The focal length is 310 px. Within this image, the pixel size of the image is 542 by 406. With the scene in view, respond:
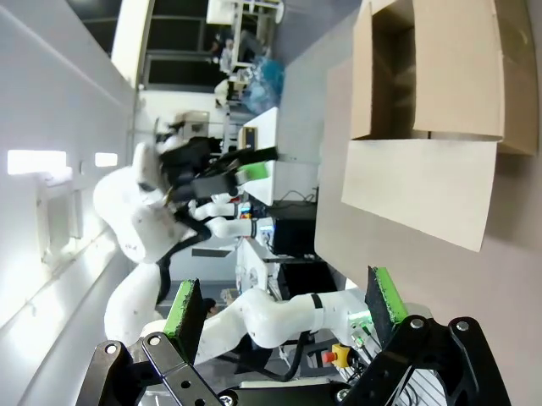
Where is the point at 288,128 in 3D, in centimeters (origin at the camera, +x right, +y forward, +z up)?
(22.4, 400.9, 109.3)

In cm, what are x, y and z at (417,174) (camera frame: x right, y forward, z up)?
(19.8, 38.3, 4.8)

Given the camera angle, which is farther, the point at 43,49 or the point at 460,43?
the point at 43,49

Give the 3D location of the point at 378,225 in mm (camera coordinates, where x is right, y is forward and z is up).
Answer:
(236, 653, -35)

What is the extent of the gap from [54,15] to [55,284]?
2422 mm

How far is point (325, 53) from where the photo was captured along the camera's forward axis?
2856 millimetres

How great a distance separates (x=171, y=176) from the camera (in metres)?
0.433

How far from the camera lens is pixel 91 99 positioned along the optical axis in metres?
3.144

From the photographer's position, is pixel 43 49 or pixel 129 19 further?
pixel 129 19

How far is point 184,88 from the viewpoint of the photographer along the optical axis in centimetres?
577.3

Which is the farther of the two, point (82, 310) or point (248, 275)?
point (82, 310)

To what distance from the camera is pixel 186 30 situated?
529.9cm

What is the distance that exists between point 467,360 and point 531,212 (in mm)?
352

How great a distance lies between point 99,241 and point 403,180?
420.6 centimetres

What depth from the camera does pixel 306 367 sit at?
7.869ft

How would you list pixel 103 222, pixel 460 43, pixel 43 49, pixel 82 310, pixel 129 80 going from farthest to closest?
pixel 129 80, pixel 103 222, pixel 82 310, pixel 43 49, pixel 460 43

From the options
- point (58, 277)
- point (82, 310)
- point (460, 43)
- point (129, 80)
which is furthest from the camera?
point (129, 80)

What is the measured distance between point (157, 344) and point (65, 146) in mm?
3284

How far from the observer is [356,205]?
53.9 cm

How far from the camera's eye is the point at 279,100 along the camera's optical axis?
4.319 metres

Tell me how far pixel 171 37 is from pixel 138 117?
1774mm

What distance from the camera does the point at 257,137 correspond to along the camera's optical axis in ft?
7.116

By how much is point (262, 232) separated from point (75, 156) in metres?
2.398
